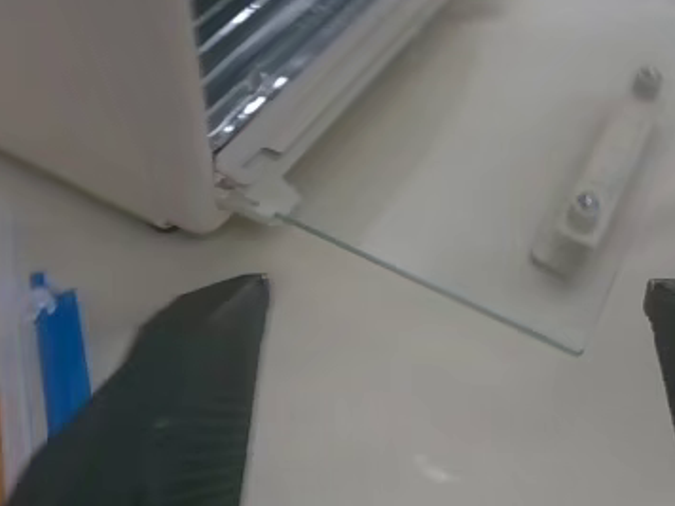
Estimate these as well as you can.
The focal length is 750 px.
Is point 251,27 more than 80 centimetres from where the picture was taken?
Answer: Nope.
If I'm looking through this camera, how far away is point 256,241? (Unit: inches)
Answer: Roughly 11.8 inches.
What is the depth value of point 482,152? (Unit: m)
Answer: Roughly 0.334 metres.
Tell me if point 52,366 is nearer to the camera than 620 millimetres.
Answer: Yep.
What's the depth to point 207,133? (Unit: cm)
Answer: Roughly 26.3 centimetres.
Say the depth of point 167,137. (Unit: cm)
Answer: Roughly 25.8 centimetres.
